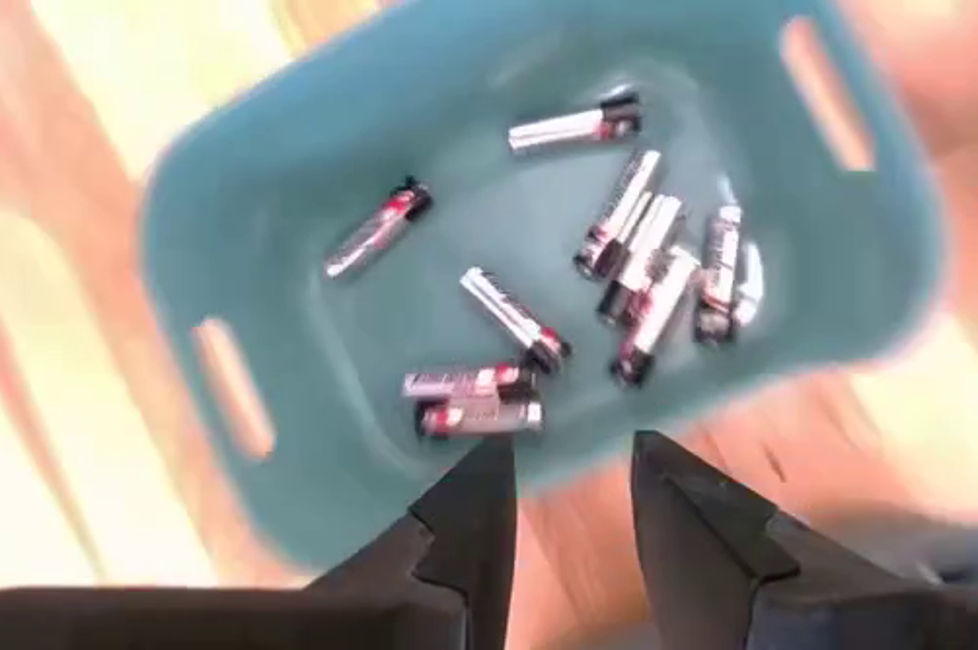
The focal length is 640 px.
Question: How much should the hand move in the plane normal to the approach direction to point right at the silver battery at <601, 255> (millimeters)? Roughly is fine.
Answer: Correction is 23 millimeters right and 10 millimeters up.

Question: What's the distance between the gripper's fingertips and the copper-topped dark battery at <608, 123> (millimeters)? Roughly is fine.
Answer: Roughly 162 millimeters.

Question: fingertips to the silver battery at <601, 255>, forward component along the gripper's axis only (millimeters)? Roughly is fine.
Answer: Approximately 130 millimeters.

